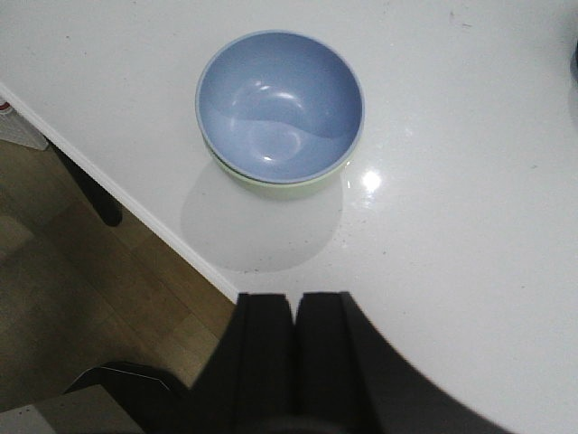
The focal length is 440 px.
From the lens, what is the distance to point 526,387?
1.049 ft

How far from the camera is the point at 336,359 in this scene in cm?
9.2

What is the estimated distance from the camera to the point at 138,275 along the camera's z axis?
1.191 m

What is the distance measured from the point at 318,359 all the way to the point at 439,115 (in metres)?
0.395

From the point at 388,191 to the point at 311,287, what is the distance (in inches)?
4.48

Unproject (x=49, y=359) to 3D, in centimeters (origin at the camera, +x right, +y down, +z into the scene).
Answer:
(-57.7, 37.2, 109.3)

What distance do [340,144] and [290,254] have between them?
0.103 m

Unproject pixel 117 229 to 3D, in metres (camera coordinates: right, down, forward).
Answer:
(-0.472, 0.064, 1.254)

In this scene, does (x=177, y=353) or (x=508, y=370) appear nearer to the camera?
(x=508, y=370)

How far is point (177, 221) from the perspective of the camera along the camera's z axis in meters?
0.387

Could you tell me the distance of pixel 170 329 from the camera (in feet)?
3.699

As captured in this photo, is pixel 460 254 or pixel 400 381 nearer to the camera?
pixel 400 381

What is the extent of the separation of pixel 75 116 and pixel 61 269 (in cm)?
89.4

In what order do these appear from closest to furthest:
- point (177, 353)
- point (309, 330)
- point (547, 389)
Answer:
point (309, 330)
point (547, 389)
point (177, 353)

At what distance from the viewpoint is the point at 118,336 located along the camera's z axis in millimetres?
1119

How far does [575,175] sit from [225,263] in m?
0.322

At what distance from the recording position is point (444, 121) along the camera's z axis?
0.436 m

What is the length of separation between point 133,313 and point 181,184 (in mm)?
851

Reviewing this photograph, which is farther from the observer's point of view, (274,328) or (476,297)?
(476,297)

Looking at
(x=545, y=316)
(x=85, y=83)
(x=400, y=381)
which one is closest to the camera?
(x=400, y=381)

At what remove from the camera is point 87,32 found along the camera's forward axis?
501 mm

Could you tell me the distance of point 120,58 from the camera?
481mm

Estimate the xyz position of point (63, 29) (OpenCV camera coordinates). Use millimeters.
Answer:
(-249, -198, 503)
